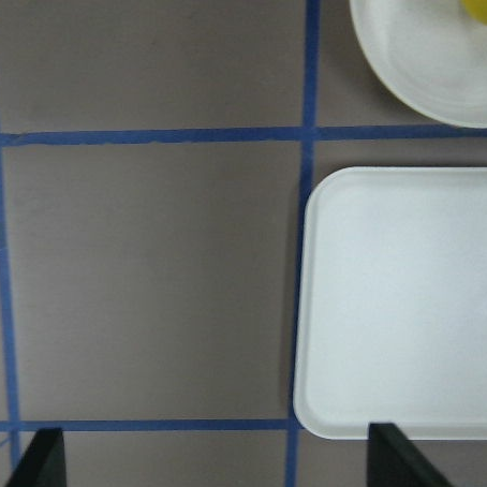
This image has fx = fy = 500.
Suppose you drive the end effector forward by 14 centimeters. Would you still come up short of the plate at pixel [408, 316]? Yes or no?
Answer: Yes
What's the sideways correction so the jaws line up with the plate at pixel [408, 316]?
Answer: Right by 6.9 inches
